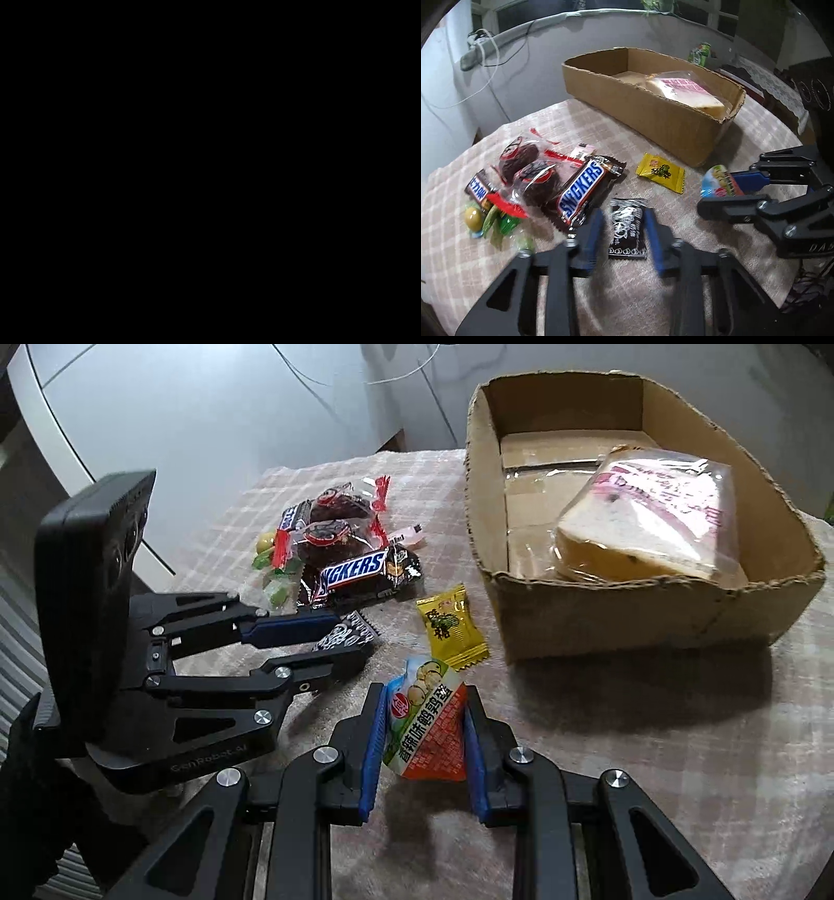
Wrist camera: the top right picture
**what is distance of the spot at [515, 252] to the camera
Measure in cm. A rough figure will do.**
About 10 cm

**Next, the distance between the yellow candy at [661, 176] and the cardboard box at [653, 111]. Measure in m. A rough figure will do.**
About 0.06 m

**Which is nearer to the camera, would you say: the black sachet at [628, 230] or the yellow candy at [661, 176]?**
The black sachet

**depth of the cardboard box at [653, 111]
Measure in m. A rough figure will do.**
About 0.13 m

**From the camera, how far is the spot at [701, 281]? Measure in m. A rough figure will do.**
About 0.05 m

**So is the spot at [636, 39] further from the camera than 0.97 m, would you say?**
Nope

